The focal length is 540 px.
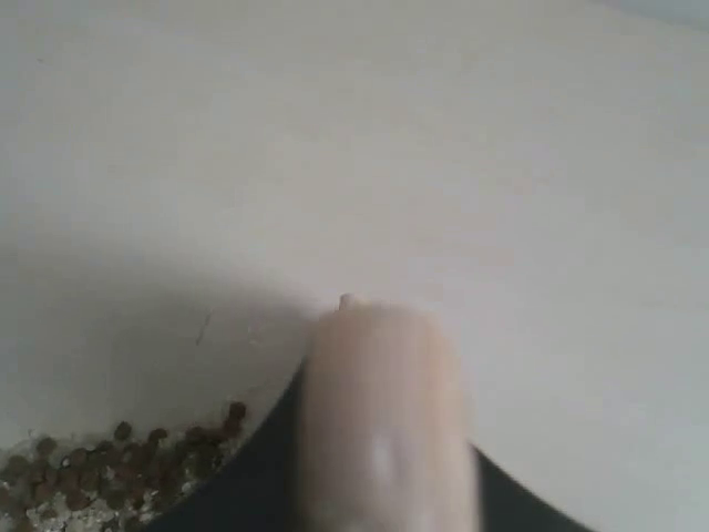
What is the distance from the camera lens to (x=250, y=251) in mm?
296

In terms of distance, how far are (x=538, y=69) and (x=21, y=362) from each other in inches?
13.34

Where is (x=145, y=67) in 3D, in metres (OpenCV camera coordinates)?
(-0.126, -0.108, 0.334)

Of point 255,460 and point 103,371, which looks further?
point 103,371

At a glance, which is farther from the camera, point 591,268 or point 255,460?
point 591,268

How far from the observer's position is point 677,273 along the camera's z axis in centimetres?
30.7

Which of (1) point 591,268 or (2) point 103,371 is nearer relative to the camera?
(2) point 103,371

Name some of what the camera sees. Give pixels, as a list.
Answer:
- brush handle [382, 421]

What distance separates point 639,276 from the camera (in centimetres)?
30.4

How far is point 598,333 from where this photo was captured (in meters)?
0.291

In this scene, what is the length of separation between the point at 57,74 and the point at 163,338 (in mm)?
177

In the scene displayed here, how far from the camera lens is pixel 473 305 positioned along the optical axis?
0.292 meters

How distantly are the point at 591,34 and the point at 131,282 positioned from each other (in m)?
0.328

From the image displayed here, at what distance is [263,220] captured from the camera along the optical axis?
0.993 feet

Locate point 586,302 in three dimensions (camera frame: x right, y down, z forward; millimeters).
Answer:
(126, 31, 297)

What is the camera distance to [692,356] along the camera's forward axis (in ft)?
0.950

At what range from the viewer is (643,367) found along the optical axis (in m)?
0.286

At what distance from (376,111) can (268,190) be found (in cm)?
8.3
